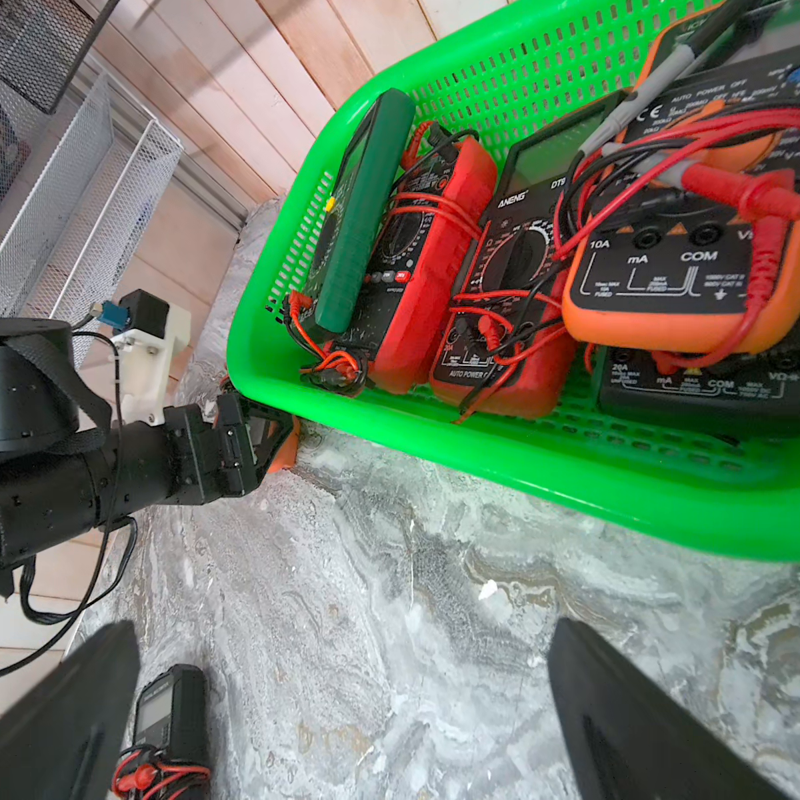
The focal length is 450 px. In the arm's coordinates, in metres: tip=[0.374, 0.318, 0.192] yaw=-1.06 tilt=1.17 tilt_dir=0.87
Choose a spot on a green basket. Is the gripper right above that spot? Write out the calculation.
Green basket: pixel (637, 479)
Going straight down, the gripper lands at: (597, 682)
Error right in the image ≈ 0.053 m
Error up in the image ≈ 0.049 m
Image right, in the arm's axes = (cos(yaw), sin(yaw)) = (cos(-1.06), sin(-1.06)) = (0.489, -0.872)
Image up, in the arm's axes = (-sin(yaw), cos(yaw)) = (0.872, 0.489)
Move = error right × image right + error up × image up = 0.053 × (0.489, -0.872) + 0.049 × (0.872, 0.489) = (0.069, -0.022) m
Goal = tip + move = (0.374, 0.318) + (0.069, -0.022) = (0.443, 0.296) m
Length of the move = √(0.069² + (-0.022)²) = 0.072 m
Lined up (within 0.02 m)? 0.072 ≥ 0.02, so no
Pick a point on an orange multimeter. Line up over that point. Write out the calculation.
Orange multimeter: pixel (655, 293)
Going straight down, the gripper lands at: (597, 682)
Error right in the image ≈ 0.078 m
Error up in the image ≈ 0.115 m
Image right, in the arm's axes = (cos(yaw), sin(yaw)) = (cos(-1.06), sin(-1.06)) = (0.489, -0.872)
Image up, in the arm's axes = (-sin(yaw), cos(yaw)) = (0.872, 0.489)
Move = error right × image right + error up × image up = 0.078 × (0.489, -0.872) + 0.115 × (0.872, 0.489) = (0.138, -0.012) m
Goal = tip + move = (0.374, 0.318) + (0.138, -0.012) = (0.512, 0.306) m
Length of the move = √(0.138² + (-0.012)²) = 0.139 m
Already lined up (within 0.02 m)? 0.139 ≥ 0.02, so no
